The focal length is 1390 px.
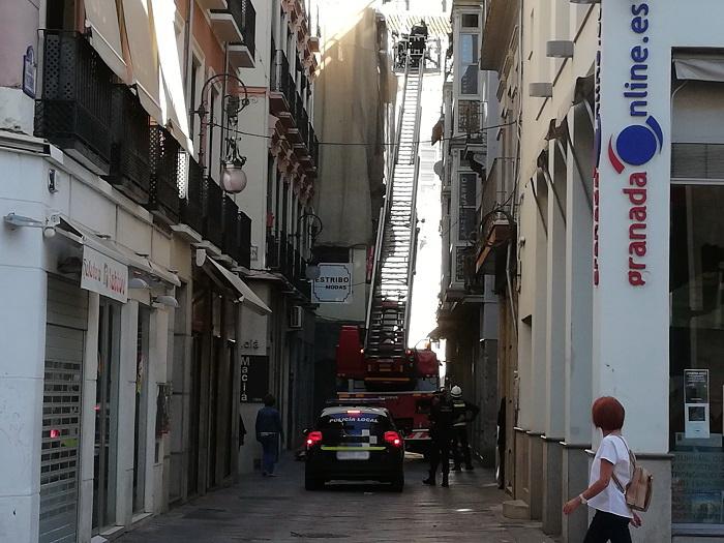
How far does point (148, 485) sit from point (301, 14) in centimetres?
2573

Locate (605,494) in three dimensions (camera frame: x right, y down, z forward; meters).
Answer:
(1.71, 1.57, 9.78)

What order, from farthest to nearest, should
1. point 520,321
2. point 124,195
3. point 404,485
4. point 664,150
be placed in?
point 404,485 > point 520,321 > point 124,195 > point 664,150

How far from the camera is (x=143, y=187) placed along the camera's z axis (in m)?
17.1

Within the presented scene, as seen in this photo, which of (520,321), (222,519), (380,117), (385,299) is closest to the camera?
(222,519)

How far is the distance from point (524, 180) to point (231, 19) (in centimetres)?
591

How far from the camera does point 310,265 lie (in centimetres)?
4397

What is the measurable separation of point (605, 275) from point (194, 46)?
11539mm

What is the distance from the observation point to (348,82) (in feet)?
190

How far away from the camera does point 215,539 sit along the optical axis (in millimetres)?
16641

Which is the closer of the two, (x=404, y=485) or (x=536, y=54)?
(x=536, y=54)

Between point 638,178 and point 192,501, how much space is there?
482 inches

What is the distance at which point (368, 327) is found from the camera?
148 ft

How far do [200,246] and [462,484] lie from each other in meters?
9.19

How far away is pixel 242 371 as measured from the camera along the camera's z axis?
110 ft

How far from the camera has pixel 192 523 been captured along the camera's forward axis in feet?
61.8

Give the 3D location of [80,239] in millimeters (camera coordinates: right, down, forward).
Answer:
(-2617, -298, 12930)

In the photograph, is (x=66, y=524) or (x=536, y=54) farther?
(x=536, y=54)

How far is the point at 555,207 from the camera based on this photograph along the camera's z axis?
18.2m

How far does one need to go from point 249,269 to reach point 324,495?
745 cm

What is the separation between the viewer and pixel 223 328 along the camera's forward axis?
27.0 meters

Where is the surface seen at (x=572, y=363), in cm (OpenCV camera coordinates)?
(238, 104, 1576)
